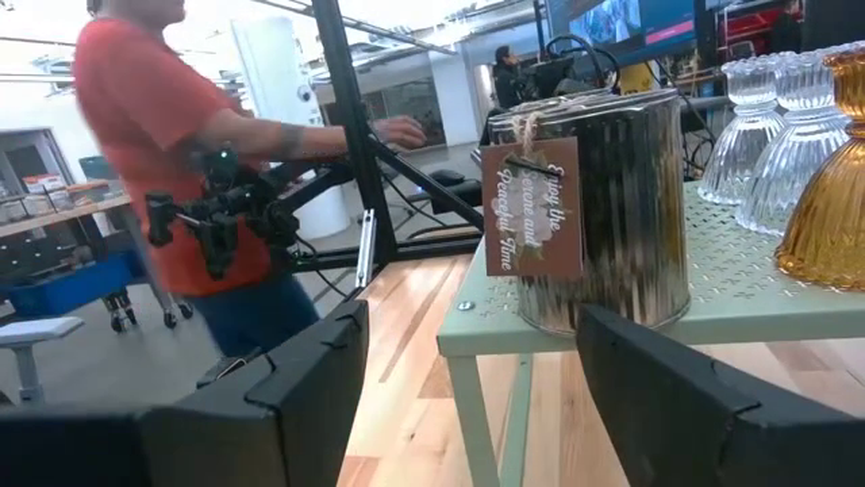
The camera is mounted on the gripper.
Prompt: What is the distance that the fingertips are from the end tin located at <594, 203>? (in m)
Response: About 0.079 m from the end tin located at <594, 203>.

